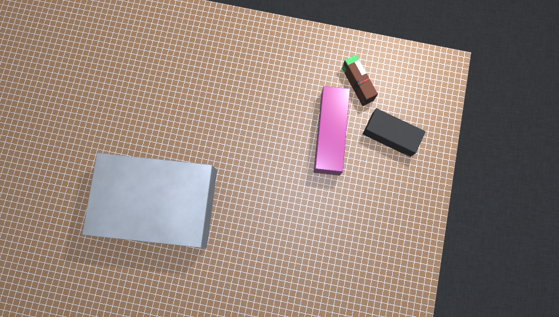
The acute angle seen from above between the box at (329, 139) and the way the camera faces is 6°.
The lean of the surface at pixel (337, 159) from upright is 90°.
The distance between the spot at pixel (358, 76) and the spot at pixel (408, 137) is 125 mm.
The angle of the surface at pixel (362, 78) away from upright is 90°.
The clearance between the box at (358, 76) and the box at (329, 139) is 16 mm.
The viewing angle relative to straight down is 11°.
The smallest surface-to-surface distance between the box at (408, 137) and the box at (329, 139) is 32 mm.
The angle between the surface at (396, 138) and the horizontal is 1°.
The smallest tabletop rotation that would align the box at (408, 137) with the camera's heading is 64°.
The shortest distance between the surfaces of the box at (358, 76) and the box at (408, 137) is 18 mm.
